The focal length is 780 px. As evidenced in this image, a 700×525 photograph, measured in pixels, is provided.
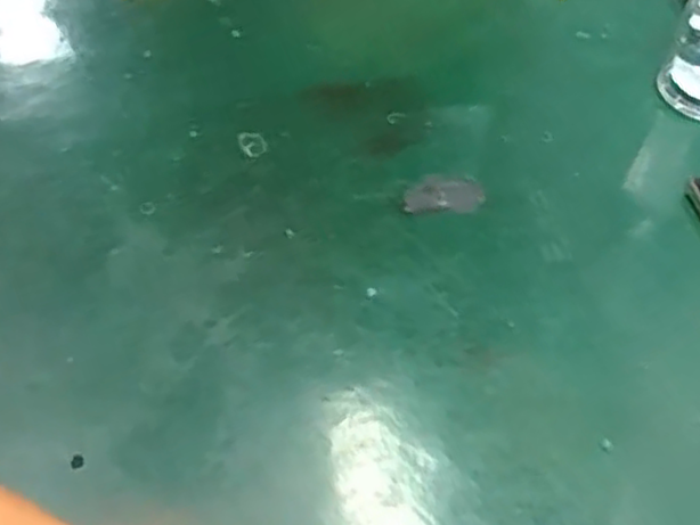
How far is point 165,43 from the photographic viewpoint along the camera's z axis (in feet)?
1.874

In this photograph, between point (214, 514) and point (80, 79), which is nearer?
point (214, 514)

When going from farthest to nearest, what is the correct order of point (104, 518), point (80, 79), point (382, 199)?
point (80, 79), point (382, 199), point (104, 518)

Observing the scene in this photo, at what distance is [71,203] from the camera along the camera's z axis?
0.468m

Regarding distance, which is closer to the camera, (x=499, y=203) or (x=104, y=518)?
(x=104, y=518)

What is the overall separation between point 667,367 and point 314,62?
0.315 m

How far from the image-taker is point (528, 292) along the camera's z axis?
44.8cm

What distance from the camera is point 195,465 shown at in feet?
1.244

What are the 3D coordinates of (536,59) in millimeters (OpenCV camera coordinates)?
(143, -156, 587)

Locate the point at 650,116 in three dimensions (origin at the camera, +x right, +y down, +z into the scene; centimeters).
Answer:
(21.2, -10.4, 55.0)

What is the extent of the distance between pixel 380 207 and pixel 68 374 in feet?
0.666

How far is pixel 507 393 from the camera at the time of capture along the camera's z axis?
0.412 metres

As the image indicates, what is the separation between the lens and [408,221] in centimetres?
47.9

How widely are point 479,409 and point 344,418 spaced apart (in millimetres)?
69

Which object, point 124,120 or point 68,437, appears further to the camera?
point 124,120

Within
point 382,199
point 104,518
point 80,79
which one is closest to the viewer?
point 104,518

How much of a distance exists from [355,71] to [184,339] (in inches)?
9.98

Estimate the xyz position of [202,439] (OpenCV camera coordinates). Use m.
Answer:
(-0.071, 0.083, 0.386)

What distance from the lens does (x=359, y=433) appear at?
388 mm

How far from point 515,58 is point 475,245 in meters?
0.196

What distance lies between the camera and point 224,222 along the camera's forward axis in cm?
46.7

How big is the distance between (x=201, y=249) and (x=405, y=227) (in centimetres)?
12.3

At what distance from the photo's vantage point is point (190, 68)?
21.91 inches
